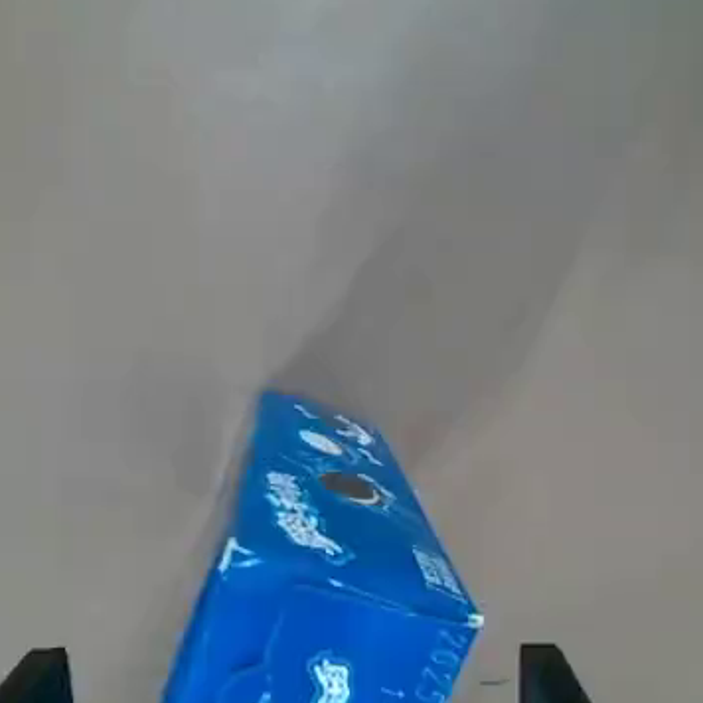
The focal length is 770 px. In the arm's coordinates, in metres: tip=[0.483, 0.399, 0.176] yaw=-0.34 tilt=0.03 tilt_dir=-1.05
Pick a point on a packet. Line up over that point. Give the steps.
Packet: pixel (322, 632)
Spot straight below the gripper: (302, 650)
Error right in the image ≈ 0.004 m
Error up in the image ≈ 0.009 m
Image right, in the arm's axes = (cos(yaw), sin(yaw)) = (cos(-0.34), sin(-0.34)) = (0.943, -0.333)
Image up, in the arm's axes = (-sin(yaw), cos(yaw)) = (0.333, 0.943)
Move = error right * image right + error up * image up = 0.004 * (0.943, -0.333) + 0.009 * (0.333, 0.943) = (0.007, 0.007) m
Goal = tip + move = (0.483, 0.399) + (0.007, 0.007) = (0.490, 0.406) m
Length of the move = sqrt(0.007^2 + 0.007^2) = 0.010 m
Lined up already (within 0.02 m)? 0.010 < 0.02, so yes
